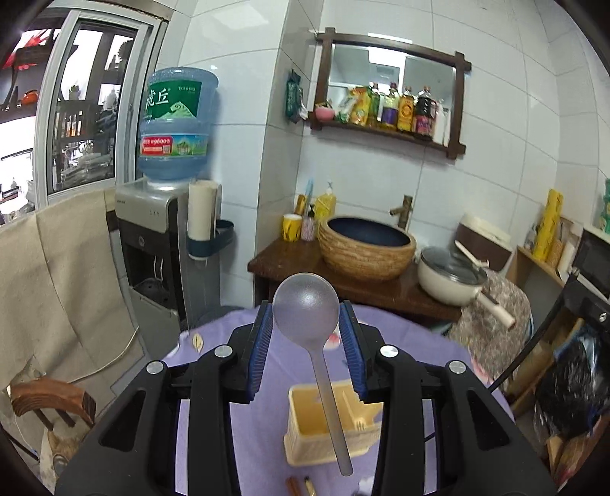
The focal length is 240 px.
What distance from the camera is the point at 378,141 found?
0.98 m

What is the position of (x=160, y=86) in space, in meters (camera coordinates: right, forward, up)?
(-0.438, 0.485, 0.485)

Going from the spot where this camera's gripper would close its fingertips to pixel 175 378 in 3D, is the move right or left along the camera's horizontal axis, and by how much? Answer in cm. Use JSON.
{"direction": "left", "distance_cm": 4.7}

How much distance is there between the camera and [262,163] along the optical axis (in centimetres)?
76.3

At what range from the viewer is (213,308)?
0.96 m

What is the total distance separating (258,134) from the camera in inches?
28.36

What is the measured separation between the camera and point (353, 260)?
2.476 feet

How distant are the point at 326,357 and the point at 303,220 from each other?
69.8 cm

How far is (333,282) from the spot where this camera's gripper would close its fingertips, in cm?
65.6

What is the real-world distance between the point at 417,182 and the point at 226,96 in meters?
0.90

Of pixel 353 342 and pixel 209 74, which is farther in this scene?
pixel 209 74

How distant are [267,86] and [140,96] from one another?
0.53 metres

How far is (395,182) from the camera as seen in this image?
3.357 feet

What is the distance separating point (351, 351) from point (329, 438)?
7.07 inches

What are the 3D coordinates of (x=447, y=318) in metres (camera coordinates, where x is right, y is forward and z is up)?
(0.497, 0.680, -0.249)

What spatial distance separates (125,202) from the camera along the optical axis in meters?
0.61

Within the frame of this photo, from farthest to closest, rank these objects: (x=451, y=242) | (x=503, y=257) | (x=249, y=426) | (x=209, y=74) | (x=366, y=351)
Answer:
(x=451, y=242) → (x=503, y=257) → (x=209, y=74) → (x=249, y=426) → (x=366, y=351)

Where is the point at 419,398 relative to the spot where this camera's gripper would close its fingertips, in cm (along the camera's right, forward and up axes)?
(3.5, -7.6, -1.2)

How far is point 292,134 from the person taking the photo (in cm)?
93.8

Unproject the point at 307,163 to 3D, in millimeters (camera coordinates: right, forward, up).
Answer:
(15, 1107, 408)

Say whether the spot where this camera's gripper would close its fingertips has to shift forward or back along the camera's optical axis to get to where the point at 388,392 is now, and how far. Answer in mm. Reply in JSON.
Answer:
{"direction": "back", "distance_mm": 65}

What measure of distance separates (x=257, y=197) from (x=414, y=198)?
72.5 centimetres

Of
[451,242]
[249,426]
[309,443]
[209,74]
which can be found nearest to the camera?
[309,443]

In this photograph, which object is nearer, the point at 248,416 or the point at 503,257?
the point at 248,416

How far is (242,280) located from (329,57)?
1122 millimetres

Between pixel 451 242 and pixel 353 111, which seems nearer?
pixel 353 111

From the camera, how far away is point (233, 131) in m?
0.74
